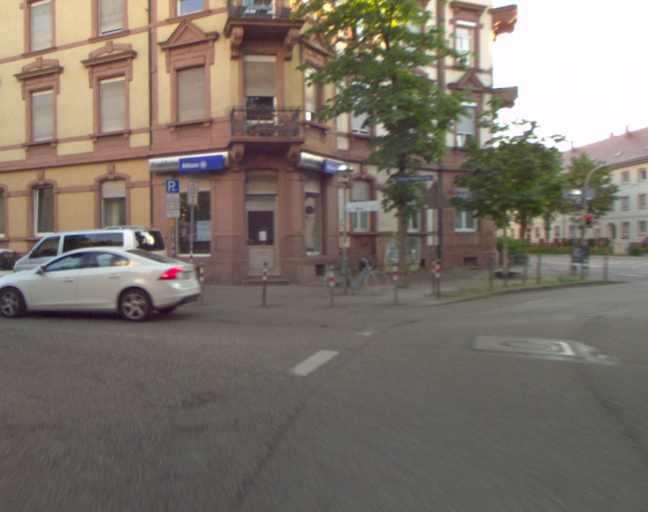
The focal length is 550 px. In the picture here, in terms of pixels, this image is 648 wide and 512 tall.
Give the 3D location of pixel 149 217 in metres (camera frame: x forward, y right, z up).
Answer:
(18.64, -6.21, 1.36)

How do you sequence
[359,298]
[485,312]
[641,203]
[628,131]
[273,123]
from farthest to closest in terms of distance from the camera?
[628,131]
[641,203]
[273,123]
[359,298]
[485,312]

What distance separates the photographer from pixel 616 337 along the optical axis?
10.6 metres

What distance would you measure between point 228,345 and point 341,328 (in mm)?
2724

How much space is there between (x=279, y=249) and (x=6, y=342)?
10.8 m

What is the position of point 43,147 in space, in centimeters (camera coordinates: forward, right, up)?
(1968, -1093, 424)

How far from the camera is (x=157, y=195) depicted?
18.3 m

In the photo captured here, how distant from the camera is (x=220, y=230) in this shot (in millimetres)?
17811

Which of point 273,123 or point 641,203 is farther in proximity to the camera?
point 641,203

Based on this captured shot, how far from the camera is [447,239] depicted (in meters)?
26.1

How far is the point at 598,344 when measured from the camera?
9766mm

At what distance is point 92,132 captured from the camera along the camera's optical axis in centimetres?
1912

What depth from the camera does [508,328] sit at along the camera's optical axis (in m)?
11.1

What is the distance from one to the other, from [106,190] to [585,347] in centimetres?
1589

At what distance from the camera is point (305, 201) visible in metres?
21.7

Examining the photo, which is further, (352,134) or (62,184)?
(352,134)

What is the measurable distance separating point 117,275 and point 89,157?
1102 centimetres

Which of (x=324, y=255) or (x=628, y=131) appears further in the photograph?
(x=628, y=131)

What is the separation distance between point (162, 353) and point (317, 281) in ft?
39.1

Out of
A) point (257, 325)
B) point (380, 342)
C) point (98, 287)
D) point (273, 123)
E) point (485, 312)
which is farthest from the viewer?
point (273, 123)

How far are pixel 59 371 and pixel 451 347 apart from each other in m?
5.81

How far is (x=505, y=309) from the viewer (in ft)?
46.8

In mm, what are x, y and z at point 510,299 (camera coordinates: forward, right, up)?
(16753, 4904, -1208)
